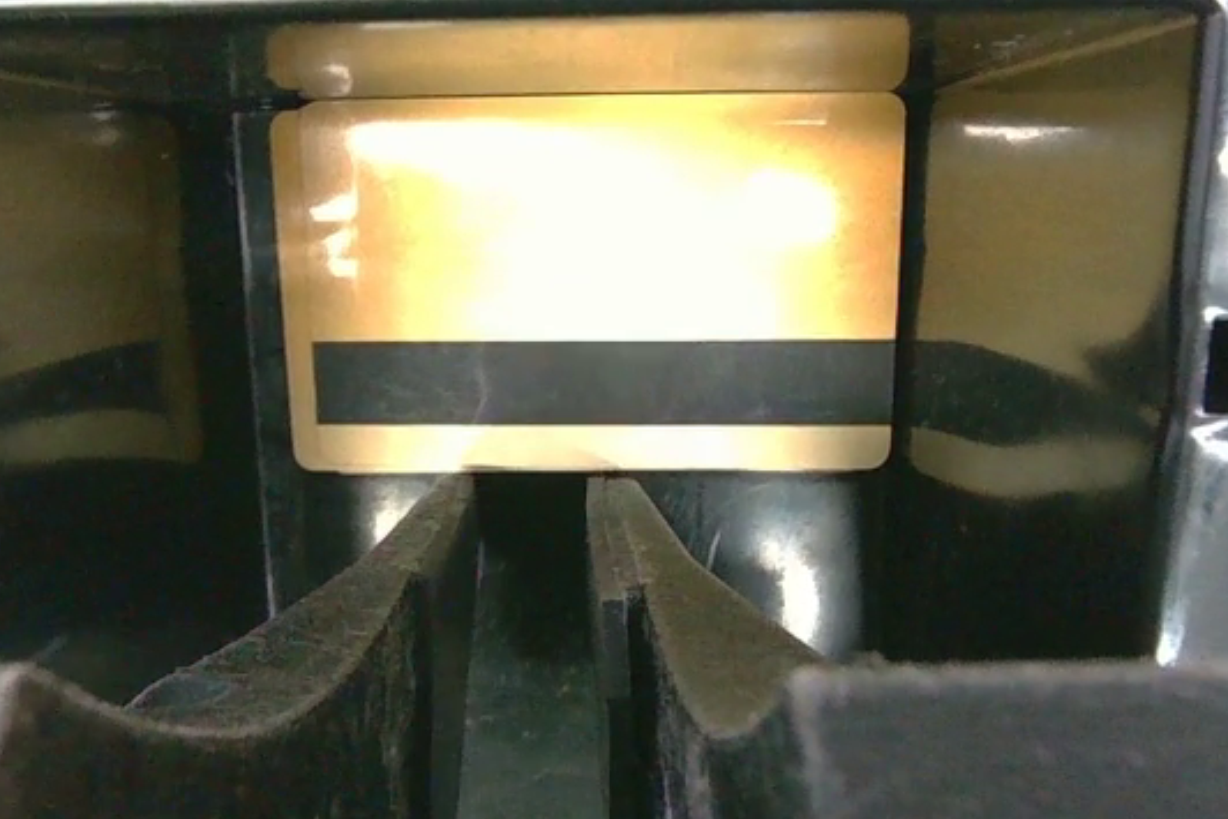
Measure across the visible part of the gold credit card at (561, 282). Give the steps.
True size ≈ 9.1 cm
Edge pixels: (283, 284), (897, 280)
Apparent size = √((897 − 283)² + (284 − 280)²) = 614 px
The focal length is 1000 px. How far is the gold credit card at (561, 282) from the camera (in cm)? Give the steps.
Depth = focal length × true size ÷ apparent size = 1000 × 9.1 ÷ 614 = 14.8 cm
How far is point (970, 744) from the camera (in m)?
0.032
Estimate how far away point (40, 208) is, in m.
0.105
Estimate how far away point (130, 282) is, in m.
0.124
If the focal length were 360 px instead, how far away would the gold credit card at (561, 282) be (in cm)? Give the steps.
Depth = focal length × true size ÷ apparent size = 360 × 9.1 ÷ 614 = 5.3 cm
